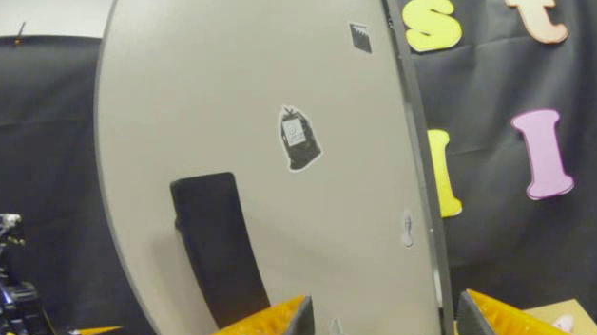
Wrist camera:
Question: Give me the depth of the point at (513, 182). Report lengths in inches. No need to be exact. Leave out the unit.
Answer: 31

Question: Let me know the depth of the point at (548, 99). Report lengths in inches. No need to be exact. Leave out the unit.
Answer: 30

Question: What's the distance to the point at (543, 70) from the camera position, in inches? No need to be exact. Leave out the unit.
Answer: 30

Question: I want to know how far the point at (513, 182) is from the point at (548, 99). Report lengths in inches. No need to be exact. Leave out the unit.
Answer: 15

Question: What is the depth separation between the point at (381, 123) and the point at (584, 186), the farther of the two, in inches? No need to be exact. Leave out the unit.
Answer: 12

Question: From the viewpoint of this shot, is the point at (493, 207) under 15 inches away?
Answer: no

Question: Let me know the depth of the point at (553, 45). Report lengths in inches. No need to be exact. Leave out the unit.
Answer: 29

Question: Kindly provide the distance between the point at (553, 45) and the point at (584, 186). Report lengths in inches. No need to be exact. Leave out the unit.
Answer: 24

